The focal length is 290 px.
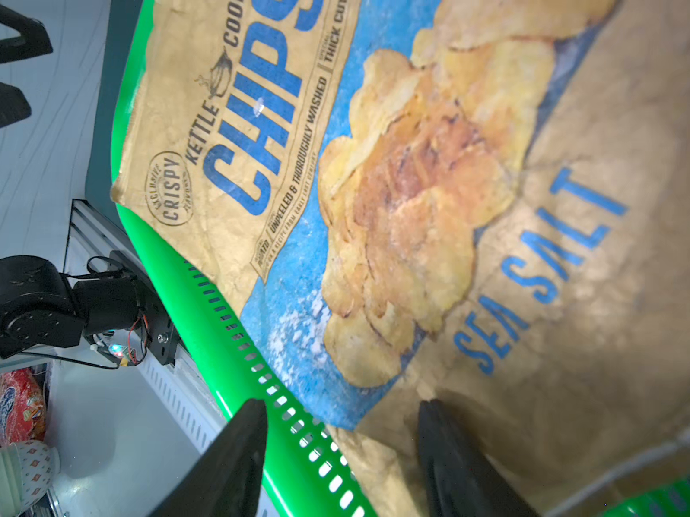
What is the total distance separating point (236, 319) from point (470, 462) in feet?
0.422

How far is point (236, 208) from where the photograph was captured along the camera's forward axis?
5.74 inches

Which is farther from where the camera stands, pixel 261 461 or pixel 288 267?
pixel 288 267

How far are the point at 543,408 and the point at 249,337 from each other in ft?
0.425

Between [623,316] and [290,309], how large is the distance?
0.350 ft

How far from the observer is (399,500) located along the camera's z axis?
0.314 feet

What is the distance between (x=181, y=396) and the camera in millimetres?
344

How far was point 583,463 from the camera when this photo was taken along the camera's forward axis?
7.3cm

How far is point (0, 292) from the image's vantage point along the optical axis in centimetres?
24.9

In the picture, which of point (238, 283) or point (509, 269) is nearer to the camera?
point (509, 269)

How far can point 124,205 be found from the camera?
189mm

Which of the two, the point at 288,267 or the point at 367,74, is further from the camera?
the point at 288,267

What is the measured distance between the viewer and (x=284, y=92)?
4.91 inches

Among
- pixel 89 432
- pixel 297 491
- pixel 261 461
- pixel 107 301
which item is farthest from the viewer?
pixel 89 432

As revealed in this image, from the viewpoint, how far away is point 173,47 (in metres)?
0.161

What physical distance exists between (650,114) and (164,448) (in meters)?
0.485

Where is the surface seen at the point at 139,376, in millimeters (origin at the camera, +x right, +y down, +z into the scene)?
(-288, 152, 400)

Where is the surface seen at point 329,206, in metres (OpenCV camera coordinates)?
(-0.006, -0.019, 0.115)

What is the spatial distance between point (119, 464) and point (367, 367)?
533 millimetres

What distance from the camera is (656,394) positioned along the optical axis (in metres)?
0.064

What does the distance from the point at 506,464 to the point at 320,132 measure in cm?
11.7

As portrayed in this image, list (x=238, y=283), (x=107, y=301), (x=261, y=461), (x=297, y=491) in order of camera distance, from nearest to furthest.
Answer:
(x=261, y=461), (x=297, y=491), (x=238, y=283), (x=107, y=301)

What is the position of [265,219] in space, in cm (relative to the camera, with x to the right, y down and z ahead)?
(-3.7, -1.8, 13.6)
